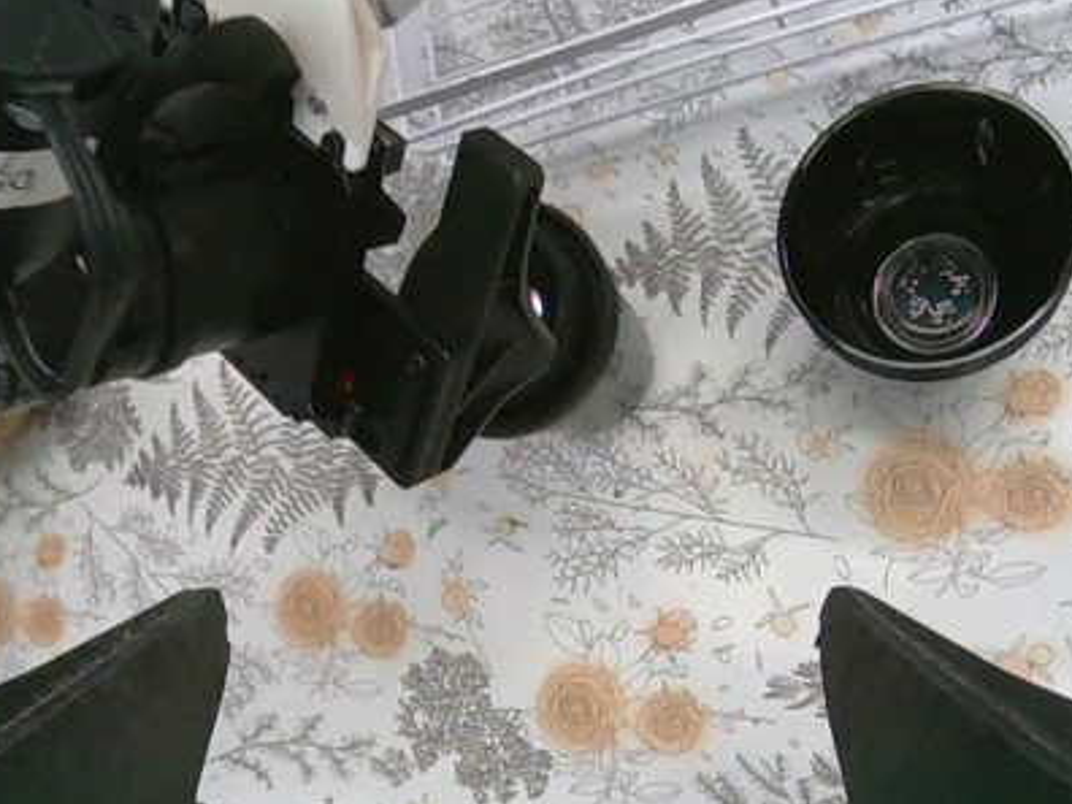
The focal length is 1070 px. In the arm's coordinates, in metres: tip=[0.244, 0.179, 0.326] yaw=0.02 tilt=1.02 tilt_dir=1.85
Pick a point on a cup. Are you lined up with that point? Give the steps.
Cup: pixel (935, 212)
Going straight down, the gripper lands at: (820, 597)
Offset right in the picture ≈ 0.052 m
Offset up in the picture ≈ 0.137 m
Picture right, in the arm's axes = (cos(yaw), sin(yaw)) = (cos(0.02), sin(0.02)) = (1.000, 0.020)
Picture up, in the arm's axes = (-sin(yaw), cos(yaw)) = (-0.020, 1.000)
Move = offset right * picture right + offset up * picture up = 0.052 * (1.000, 0.020) + 0.137 * (-0.020, 1.000) = (0.049, 0.138) m
New position = tip + move = (0.244, 0.179) + (0.049, 0.138) = (0.293, 0.317) m
Length of the move = sqrt(0.049^2 + 0.138^2) = 0.146 m
Lined up (within 0.02 m)? 0.146 >= 0.02, so no
